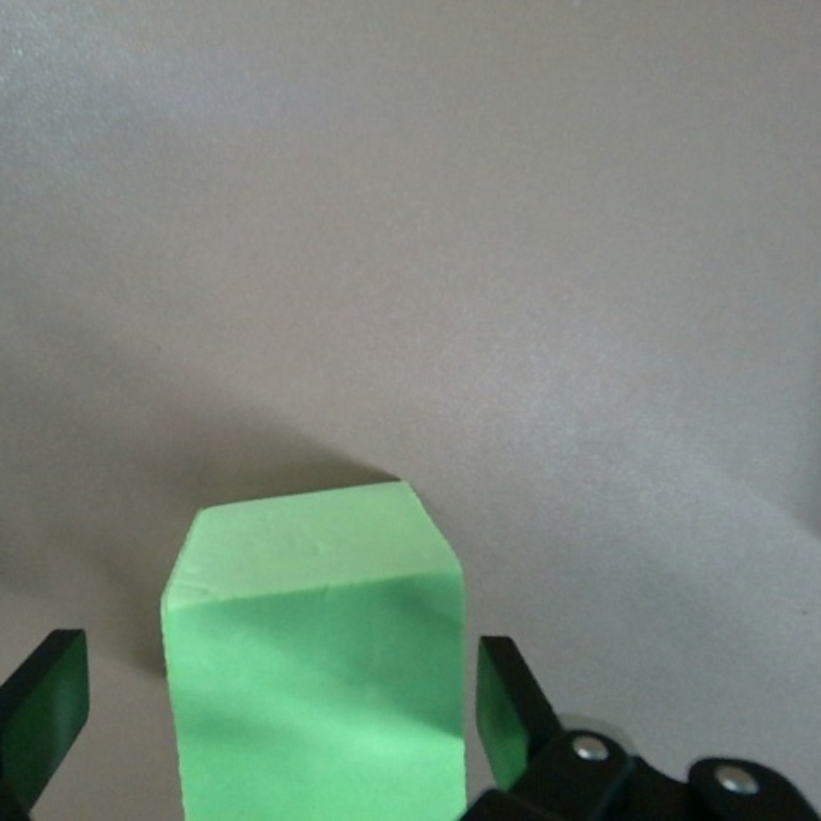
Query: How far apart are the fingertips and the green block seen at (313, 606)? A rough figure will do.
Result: Approx. 5 centimeters.
